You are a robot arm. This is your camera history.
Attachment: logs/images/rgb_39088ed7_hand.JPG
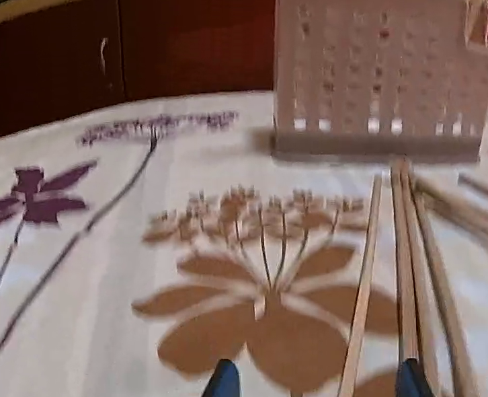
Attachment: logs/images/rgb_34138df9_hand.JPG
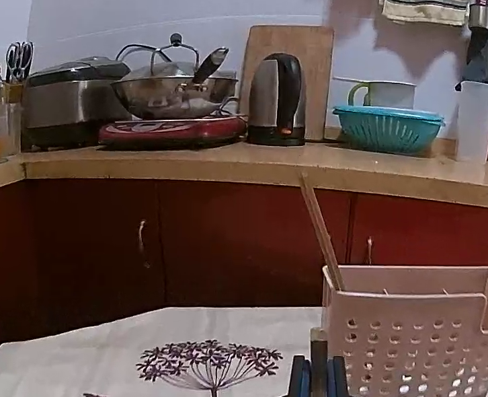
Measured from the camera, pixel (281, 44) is 117 cm away.
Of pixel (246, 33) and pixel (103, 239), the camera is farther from pixel (246, 33).
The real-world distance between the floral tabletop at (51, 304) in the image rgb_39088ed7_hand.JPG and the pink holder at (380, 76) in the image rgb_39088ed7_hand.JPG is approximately 26 cm.
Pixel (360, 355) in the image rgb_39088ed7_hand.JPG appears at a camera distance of 16 cm.
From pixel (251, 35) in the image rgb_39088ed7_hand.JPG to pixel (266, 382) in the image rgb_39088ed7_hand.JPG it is 61 cm.
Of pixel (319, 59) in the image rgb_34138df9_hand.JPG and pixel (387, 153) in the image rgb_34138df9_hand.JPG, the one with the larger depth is pixel (319, 59) in the image rgb_34138df9_hand.JPG.
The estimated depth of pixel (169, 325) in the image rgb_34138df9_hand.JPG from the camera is 55 cm.
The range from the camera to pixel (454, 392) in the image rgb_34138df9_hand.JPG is 33 cm.
